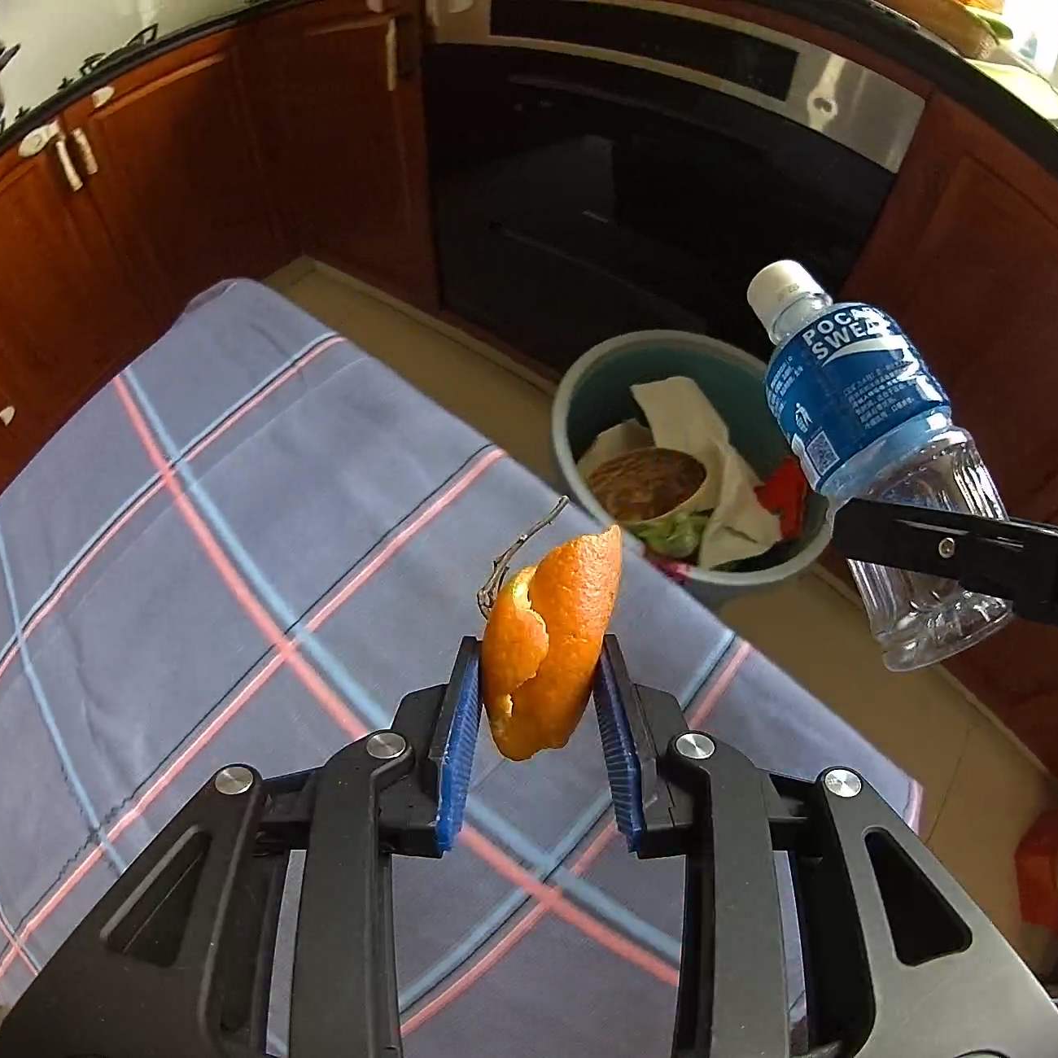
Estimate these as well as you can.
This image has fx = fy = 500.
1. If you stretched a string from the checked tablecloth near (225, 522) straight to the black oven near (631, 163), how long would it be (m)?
Looks like 0.521m.
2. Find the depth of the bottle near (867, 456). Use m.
0.135m from the camera.
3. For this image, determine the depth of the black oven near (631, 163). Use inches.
About 17.1in.
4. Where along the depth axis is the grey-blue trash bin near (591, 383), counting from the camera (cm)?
Close to 38.8cm.
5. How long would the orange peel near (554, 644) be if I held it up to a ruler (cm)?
That's around 5.5cm.
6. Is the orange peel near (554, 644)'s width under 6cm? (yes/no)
Yes
